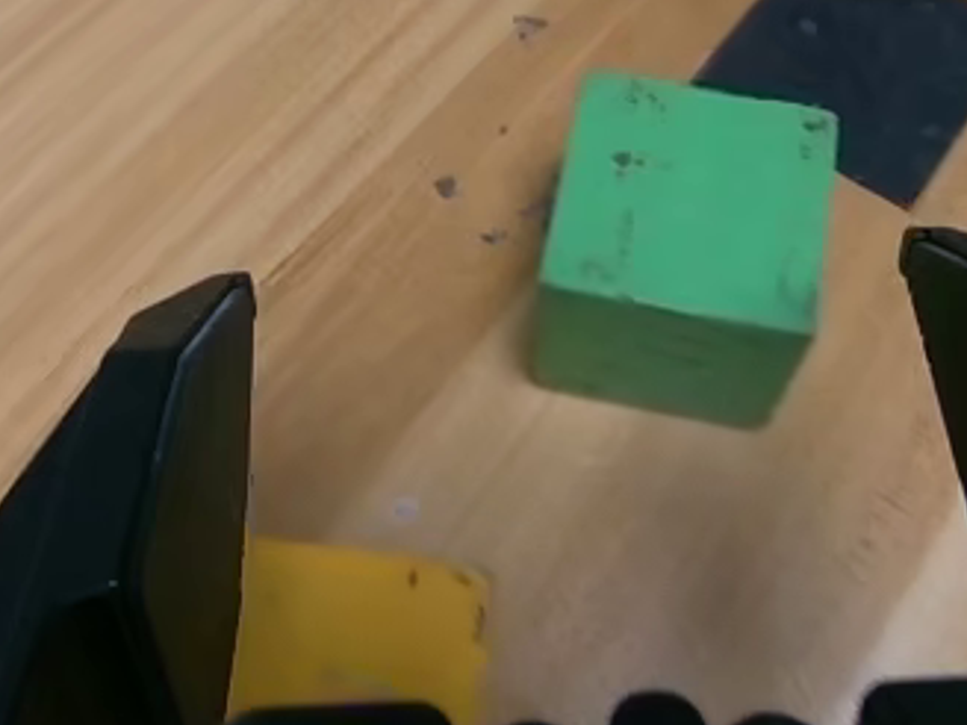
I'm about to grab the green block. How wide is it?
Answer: 0.039 meters
